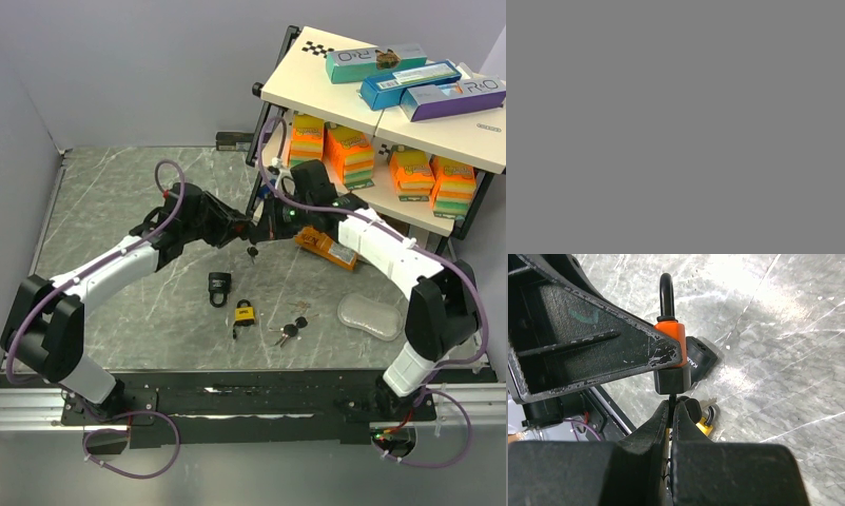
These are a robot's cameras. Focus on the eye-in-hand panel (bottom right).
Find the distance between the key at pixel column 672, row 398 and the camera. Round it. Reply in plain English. The range from the camera to the key at pixel column 672, row 398 is 5 in.
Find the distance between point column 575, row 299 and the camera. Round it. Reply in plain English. The range from the camera to point column 575, row 299 is 4 in.
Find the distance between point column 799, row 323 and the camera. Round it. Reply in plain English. The range from the camera to point column 799, row 323 is 10 in.
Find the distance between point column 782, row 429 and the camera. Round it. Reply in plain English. The range from the camera to point column 782, row 429 is 11 in.
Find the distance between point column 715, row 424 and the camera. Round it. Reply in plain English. The range from the camera to point column 715, row 424 is 13 in.
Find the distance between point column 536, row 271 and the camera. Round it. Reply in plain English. The range from the camera to point column 536, row 271 is 4 in.
